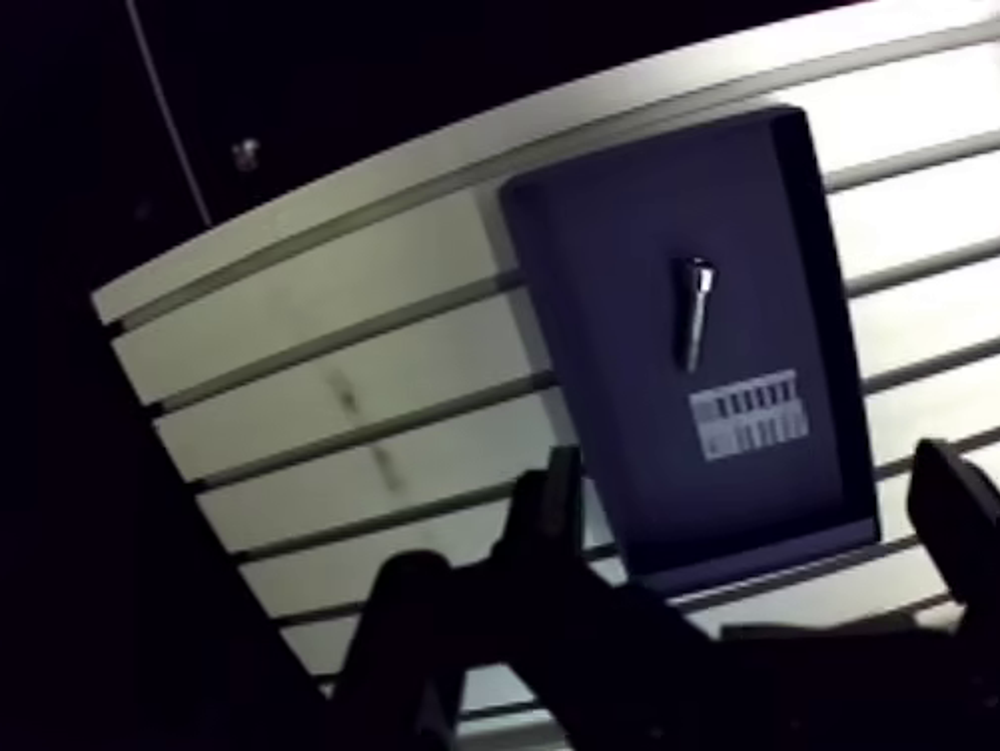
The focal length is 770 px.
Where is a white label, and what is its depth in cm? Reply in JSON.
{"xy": [747, 420], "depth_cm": 35.4}
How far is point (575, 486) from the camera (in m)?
0.150
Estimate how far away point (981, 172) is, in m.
0.312
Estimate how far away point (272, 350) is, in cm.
34.9
